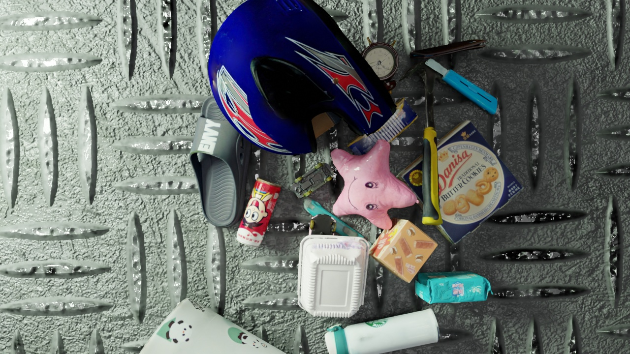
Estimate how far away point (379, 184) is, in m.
0.82
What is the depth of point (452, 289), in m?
0.88
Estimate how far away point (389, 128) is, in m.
0.88
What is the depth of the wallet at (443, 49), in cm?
88.9
